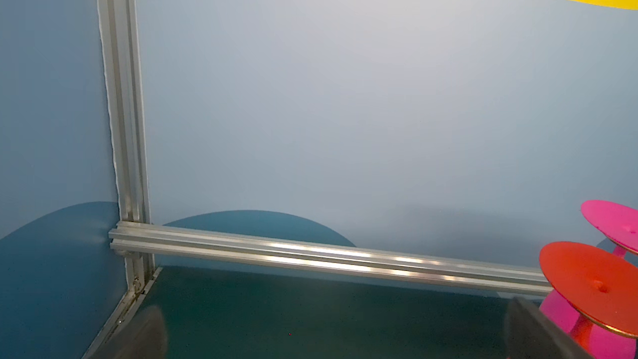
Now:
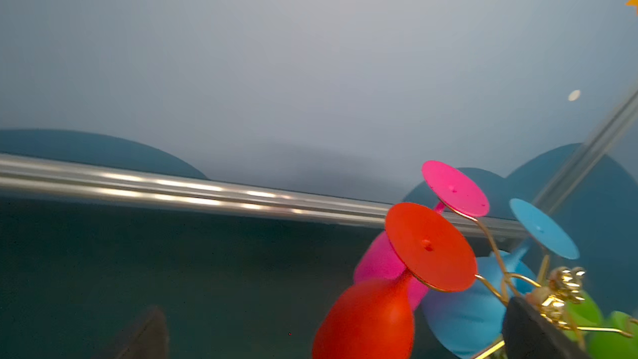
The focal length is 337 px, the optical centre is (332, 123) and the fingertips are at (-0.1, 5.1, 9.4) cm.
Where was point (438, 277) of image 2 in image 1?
[625, 321]
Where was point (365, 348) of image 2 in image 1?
out of view
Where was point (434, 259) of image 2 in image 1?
[614, 302]
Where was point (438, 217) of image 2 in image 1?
[610, 255]
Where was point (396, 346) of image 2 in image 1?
out of view
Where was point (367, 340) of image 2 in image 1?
out of view
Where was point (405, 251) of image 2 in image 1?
[573, 294]
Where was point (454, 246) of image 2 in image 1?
out of view
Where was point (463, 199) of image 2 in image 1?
out of view
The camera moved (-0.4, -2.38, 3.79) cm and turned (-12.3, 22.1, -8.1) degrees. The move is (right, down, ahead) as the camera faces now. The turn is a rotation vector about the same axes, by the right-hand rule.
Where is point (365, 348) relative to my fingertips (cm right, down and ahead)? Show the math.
Match in image 1: out of view, so can't triangulate
Estimated depth ≈ 27.5 cm
Right of the camera ≈ 2.7 cm
Down from the camera ≈ 16.9 cm
Offset = (right, down, depth) − fingertips = (2.7, 16.9, 27.5) − (-0.1, 5.1, 9.4) = (2.8, 11.8, 18.1) cm
Between the fingers? no
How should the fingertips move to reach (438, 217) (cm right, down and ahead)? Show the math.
Match in image 1: (610, 255)
Lens distortion: small
Without the rotation = (610, 255) rotated by (12.3, -22.1, 8.1) degrees = (418, 181)
Shift in y = 181 − 217 = -36 px
Pixels from centre = 181 − 123 = 58 px
Depth = (focal length × move down − pixels from centre × move ahead) / shift = (337 × (-2.38) − 58 × 3.79) / (-36) = (-802.06 − 219.82) / (-36) = -1021.88 / (-36) = 28.4 cm
Right of the camera ≈ 8.9 cm
Down from the camera ≈ 7.2 cm
Offset = (right, down, depth) − fingertips = (8.9, 7.2, 28.4) − (-0.1, 5.1, 9.4) = (9.0, 2.1, 19.0) cm
Between the fingers? no
